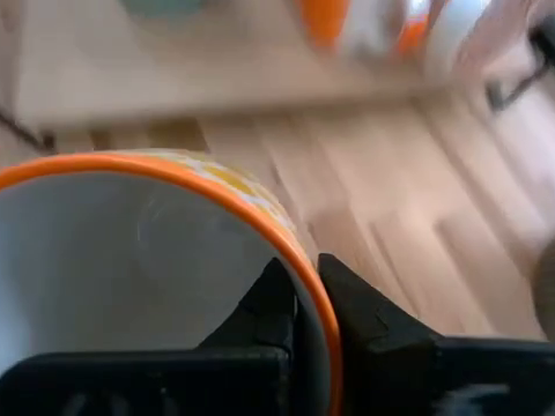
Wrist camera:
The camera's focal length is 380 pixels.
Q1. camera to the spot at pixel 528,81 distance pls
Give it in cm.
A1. The depth is 32.6 centimeters.

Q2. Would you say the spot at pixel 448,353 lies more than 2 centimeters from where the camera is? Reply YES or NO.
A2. YES

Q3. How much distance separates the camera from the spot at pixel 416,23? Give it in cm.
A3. I'd estimate 22.2 centimeters.

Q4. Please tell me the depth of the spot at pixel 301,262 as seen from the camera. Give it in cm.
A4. Depth: 7.1 centimeters.

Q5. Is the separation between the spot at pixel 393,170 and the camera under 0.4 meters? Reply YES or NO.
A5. YES

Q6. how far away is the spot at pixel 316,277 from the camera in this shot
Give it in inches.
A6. The spot at pixel 316,277 sits about 2.8 inches away.

